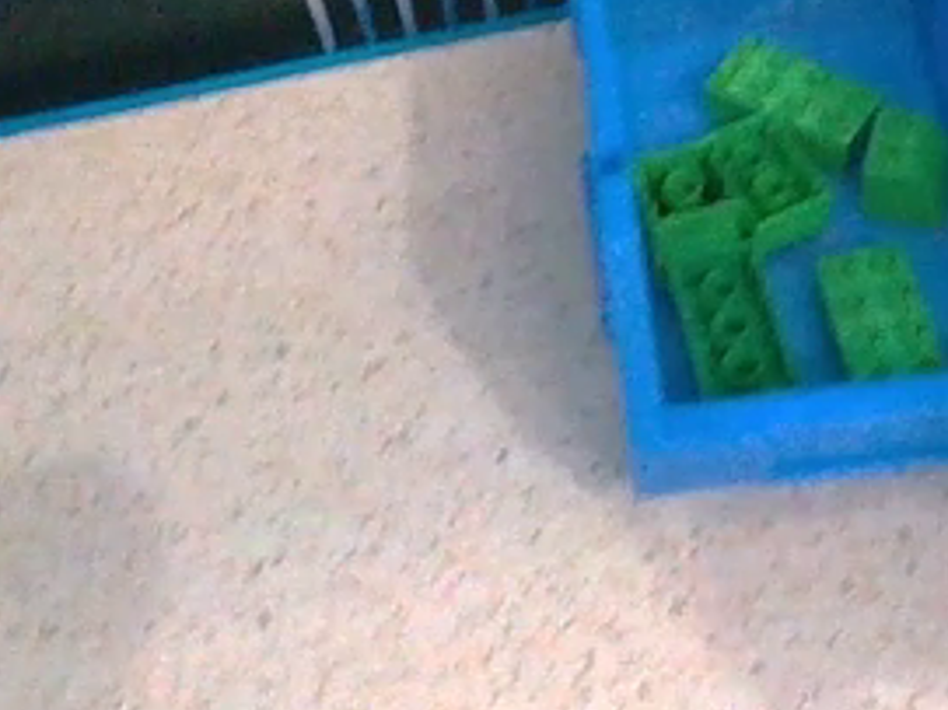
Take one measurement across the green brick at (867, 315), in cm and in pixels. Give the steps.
Real span ~ 3.4 cm
Opposite edges: (831, 325), (926, 301)
Span in pixels = sqrt((926 - 831)**2 + (325 - 301)**2) = 98 px
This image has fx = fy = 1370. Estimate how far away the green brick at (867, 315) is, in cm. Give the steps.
Distance = focal length * real span / span in pixels = 1370 * 3.4 / 98 = 47.5 cm
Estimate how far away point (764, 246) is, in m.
0.497
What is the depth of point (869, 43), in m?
0.563
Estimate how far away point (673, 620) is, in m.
0.435
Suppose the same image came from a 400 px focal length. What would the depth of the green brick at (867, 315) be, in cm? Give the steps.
Distance = focal length * real span / span in pixels = 400 * 3.4 / 98 = 13.9 cm
